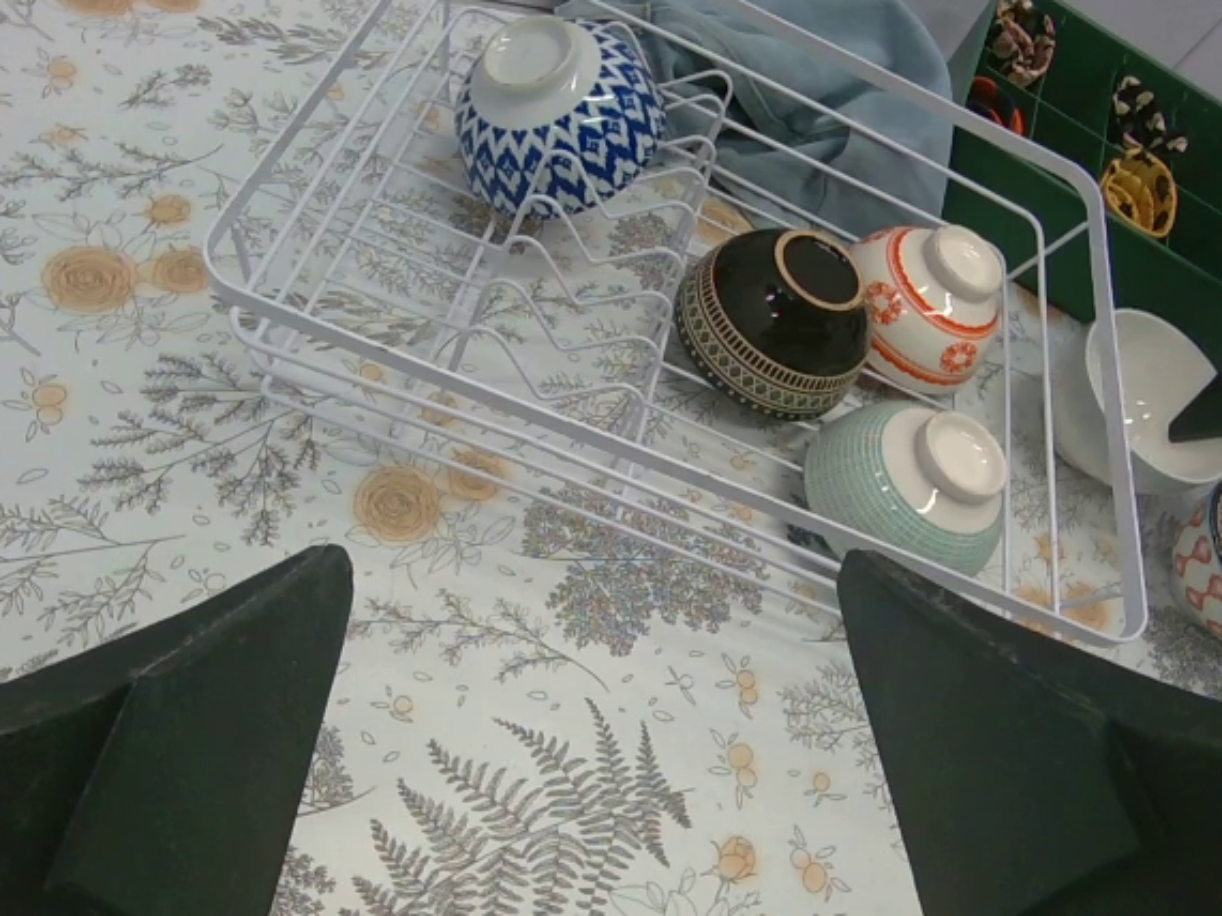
[request] In three-dimensional space, how far apart are the blue-and-white ceramic bowl at (563,84) and the green-rimmed bowl at (910,476)?
[reply] 9.9 in
[request] I'm curious how wide the blue-and-white ceramic bowl at (563,84) is.
[reply] 4.2 in
[request] What is the depth value of the rack at (459,332)?
[reply] 17.5 in
